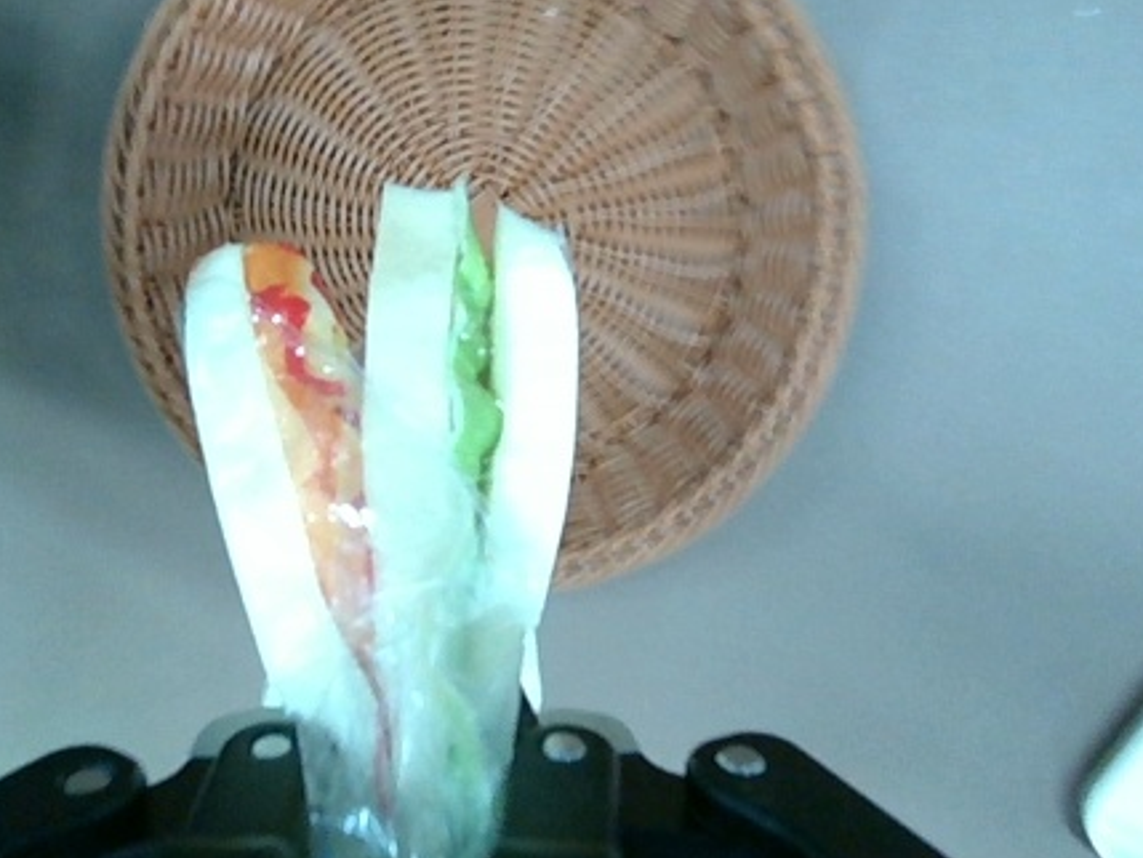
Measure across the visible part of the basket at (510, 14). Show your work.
Real size: about 29.1 cm
Edges: (138, 54), (846, 321)
Size in the image = sqrt((846 - 138)^2 + (321 - 54)^2) = 757 px
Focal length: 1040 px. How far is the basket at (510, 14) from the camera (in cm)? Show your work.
Distance = focal length * real size / size in the image = 1040 * 29.1 / 757 = 40.0 cm
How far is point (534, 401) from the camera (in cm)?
13.6
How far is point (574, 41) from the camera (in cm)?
41.8
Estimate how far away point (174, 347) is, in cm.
43.8
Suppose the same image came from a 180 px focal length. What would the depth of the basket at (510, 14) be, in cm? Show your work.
Distance = focal length * real size / size in the image = 180 * 29.1 / 757 = 6.9 cm
